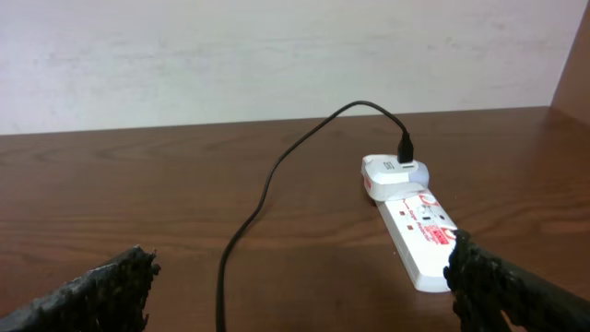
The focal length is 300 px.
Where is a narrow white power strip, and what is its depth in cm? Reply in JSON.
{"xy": [420, 226], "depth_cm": 30.5}
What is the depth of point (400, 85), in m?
0.597
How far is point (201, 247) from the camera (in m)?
0.330
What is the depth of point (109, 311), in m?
0.075
